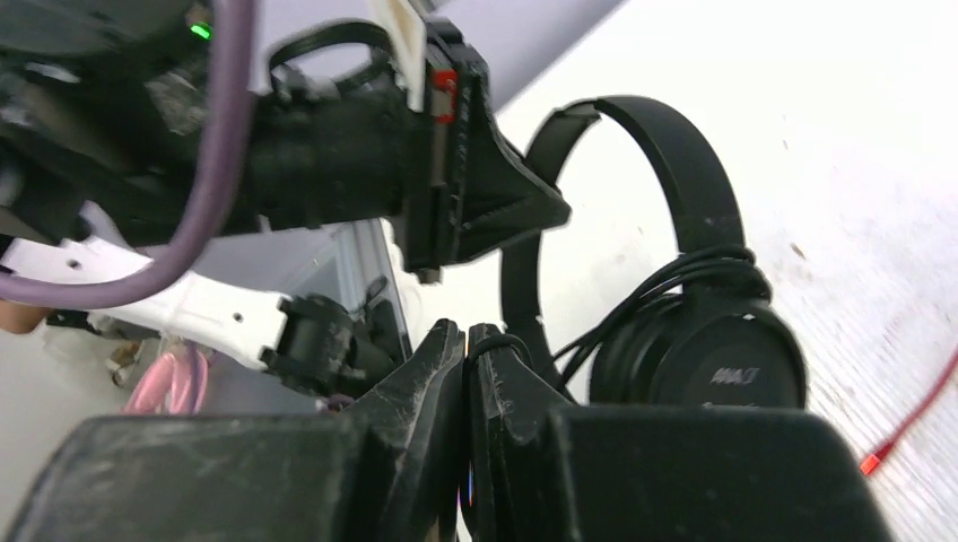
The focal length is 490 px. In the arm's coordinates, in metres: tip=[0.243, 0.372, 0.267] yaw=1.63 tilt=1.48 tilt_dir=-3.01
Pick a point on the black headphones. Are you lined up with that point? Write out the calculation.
Black headphones: at (696, 347)
Going straight down, the gripper lands at: (700, 472)
Gap right in the picture: about 0.055 m
Gap up in the picture: about -0.004 m
Picture right, in the arm's axes = (cos(yaw), sin(yaw)) = (cos(1.63), sin(1.63)) = (-0.059, 0.998)
Picture up, in the arm's axes = (-sin(yaw), cos(yaw)) = (-0.998, -0.059)
Move = gap right * picture right + gap up * picture up = 0.055 * (-0.059, 0.998) + (-0.004) * (-0.998, -0.059) = (0.001, 0.055) m
New position = tip + move = (0.243, 0.372) + (0.001, 0.055) = (0.244, 0.427) m
Length of the move = sqrt(0.001^2 + 0.055^2) = 0.055 m
Lined up (within 0.02 m)? 0.055 >= 0.02, so no
